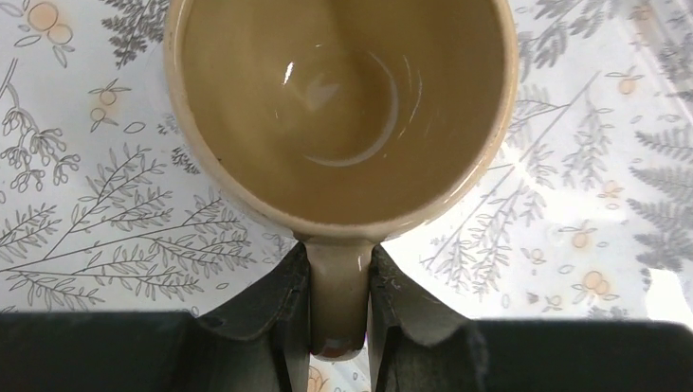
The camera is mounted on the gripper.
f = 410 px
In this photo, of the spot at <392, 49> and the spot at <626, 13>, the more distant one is the spot at <626, 13>.
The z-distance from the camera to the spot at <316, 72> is 15.8 cm.
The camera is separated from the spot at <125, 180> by 18.6 cm.
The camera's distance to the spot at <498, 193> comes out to 21.4 cm.
